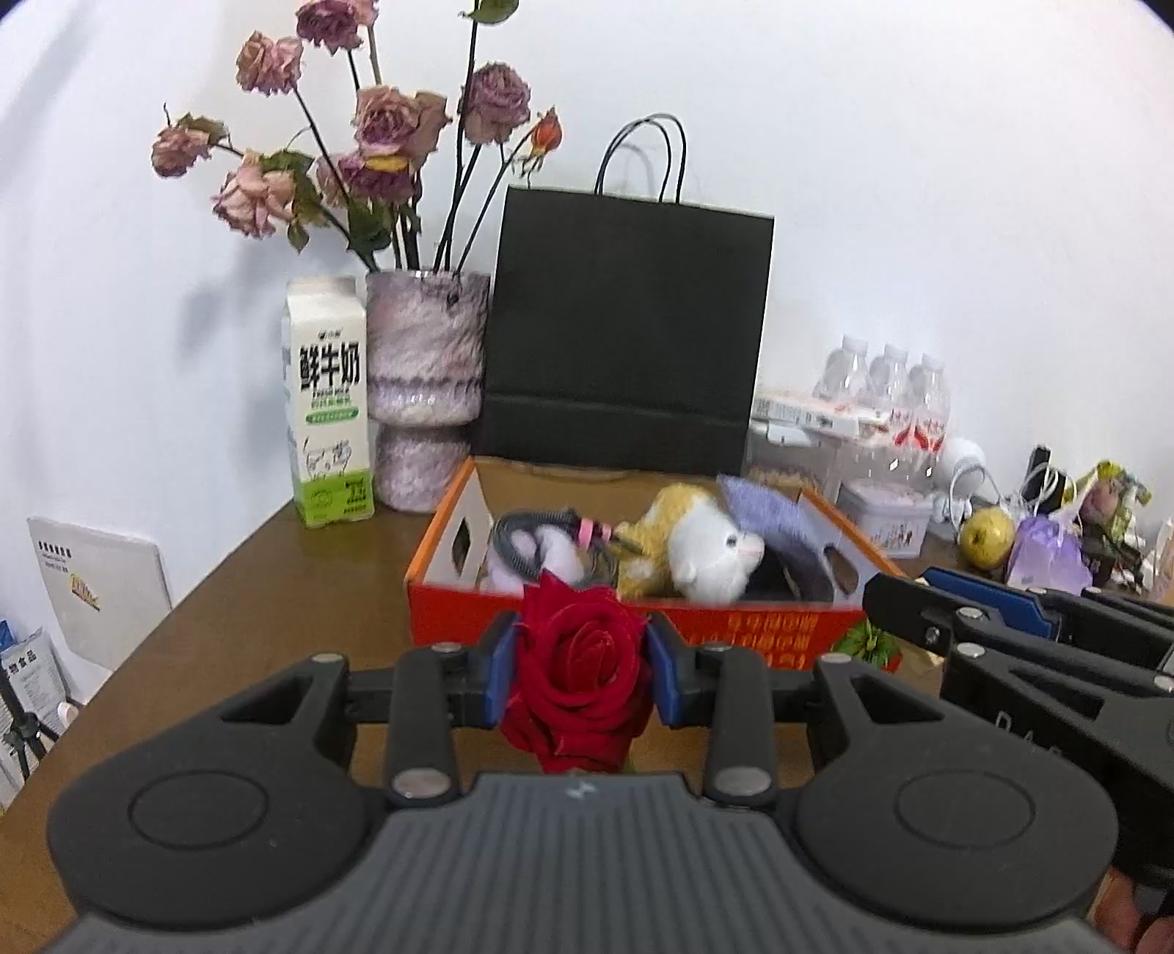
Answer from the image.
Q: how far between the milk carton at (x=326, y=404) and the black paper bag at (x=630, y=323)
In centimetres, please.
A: That's roughly 28.7cm.
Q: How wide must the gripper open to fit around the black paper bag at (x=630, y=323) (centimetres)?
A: It measures about 25.3cm.
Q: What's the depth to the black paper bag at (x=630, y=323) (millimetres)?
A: It's 482mm away.
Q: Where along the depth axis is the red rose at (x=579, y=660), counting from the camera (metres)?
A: Close to 0.133m.
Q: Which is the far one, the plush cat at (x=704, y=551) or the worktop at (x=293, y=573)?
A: The worktop, by depth.
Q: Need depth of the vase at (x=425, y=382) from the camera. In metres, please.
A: About 0.483m from the camera.
